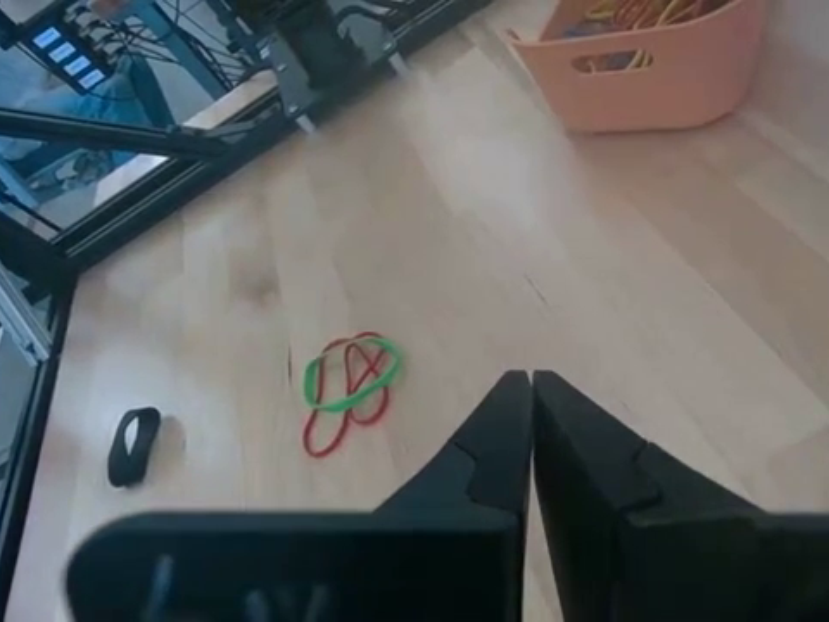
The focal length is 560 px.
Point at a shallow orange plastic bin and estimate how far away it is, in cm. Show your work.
Position in the image: (676, 94)
Endpoints: (527, 65), (753, 65)
Apparent size = 753 − 527 = 226 px
True size ≈ 12.7 cm
Depth = focal length × true size ÷ apparent size = 560 × 12.7 ÷ 226 = 31.5 cm
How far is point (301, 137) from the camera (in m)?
0.55
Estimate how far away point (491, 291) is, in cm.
33.6
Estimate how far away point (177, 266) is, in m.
0.51
